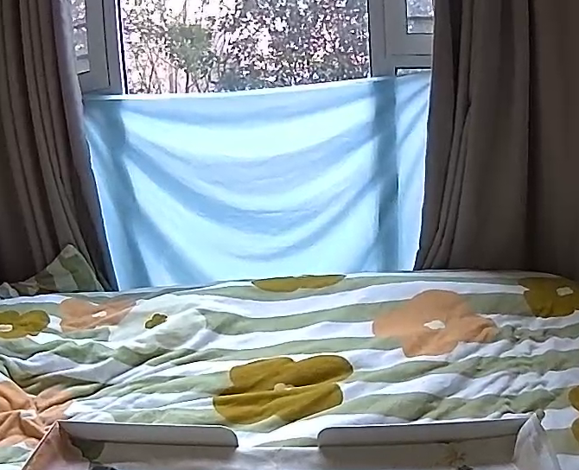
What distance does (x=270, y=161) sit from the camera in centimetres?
171.9

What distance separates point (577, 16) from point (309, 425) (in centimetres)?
134.7

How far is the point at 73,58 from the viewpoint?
5.002 ft

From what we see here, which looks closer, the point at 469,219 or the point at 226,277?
the point at 469,219

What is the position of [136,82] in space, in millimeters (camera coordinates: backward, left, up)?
(-1672, 508, 516)

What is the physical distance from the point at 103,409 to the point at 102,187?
93.3cm

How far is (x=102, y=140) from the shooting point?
1715mm

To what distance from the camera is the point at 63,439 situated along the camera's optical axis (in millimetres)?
648

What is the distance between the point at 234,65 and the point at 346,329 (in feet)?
3.009

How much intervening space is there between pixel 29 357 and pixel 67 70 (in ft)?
2.871

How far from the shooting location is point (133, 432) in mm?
647

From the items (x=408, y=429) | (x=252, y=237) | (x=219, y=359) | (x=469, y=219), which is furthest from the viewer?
(x=252, y=237)

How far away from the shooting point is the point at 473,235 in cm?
155.7

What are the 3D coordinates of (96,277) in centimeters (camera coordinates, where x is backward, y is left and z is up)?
(-179.3, 68.4, -13.2)

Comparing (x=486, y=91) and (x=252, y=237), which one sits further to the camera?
(x=252, y=237)

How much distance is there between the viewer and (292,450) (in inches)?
24.11

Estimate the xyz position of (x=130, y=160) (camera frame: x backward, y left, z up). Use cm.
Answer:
(-173.8, 53.8, 26.3)

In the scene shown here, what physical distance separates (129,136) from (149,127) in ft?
0.250

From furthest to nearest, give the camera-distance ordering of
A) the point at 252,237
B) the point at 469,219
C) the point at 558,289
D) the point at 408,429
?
the point at 252,237 → the point at 469,219 → the point at 558,289 → the point at 408,429

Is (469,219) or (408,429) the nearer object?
(408,429)

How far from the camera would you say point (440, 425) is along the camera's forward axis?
588 mm

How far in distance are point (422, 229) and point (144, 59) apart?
1.053 m

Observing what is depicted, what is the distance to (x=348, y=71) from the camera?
162.4 centimetres
